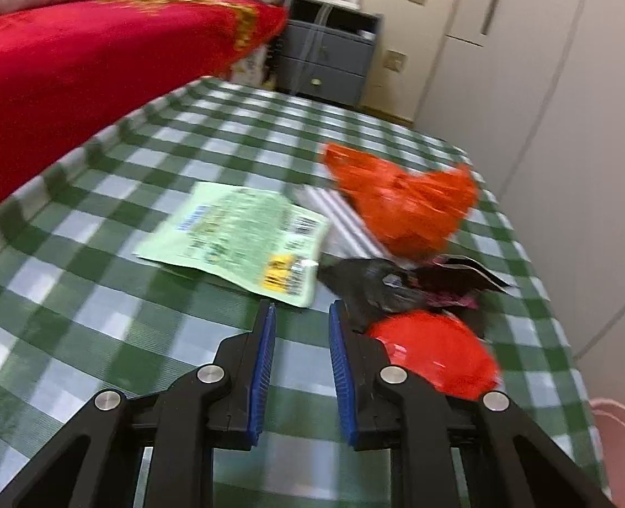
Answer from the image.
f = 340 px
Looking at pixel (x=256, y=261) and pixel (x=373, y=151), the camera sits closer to pixel (x=256, y=261).
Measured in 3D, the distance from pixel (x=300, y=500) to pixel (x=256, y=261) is fifteen centimetres.
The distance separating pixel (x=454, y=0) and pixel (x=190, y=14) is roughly one hundred twenty-eight centimetres.
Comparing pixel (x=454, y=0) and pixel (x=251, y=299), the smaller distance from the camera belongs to pixel (x=251, y=299).
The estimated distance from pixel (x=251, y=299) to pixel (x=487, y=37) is one hundred eleven centimetres.
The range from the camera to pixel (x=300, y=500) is twelve centimetres.
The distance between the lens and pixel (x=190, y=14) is forty-four centimetres.
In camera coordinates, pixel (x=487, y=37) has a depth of eighty-one centimetres.
